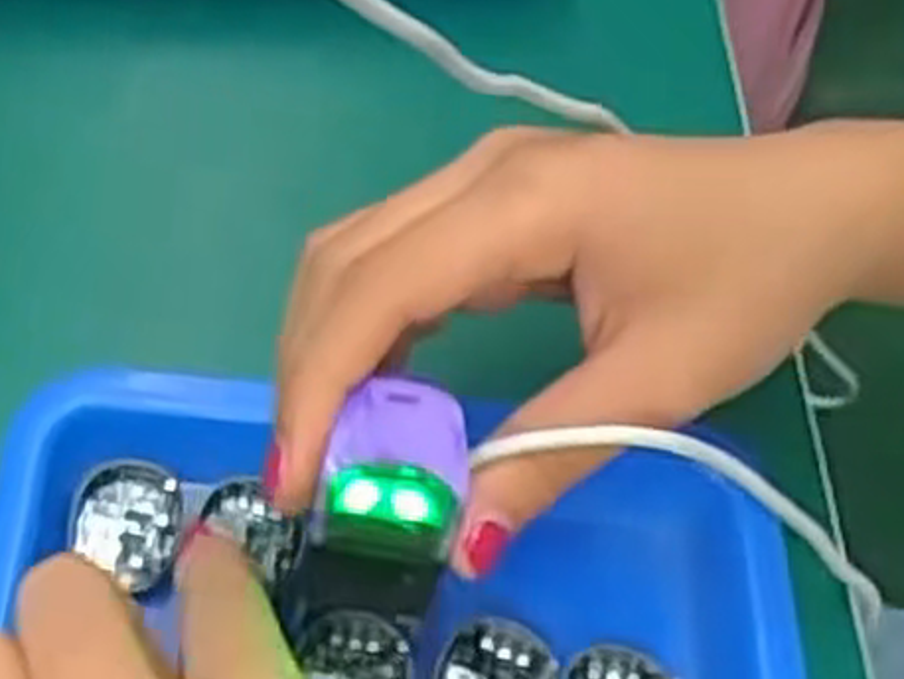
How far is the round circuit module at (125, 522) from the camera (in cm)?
31.6
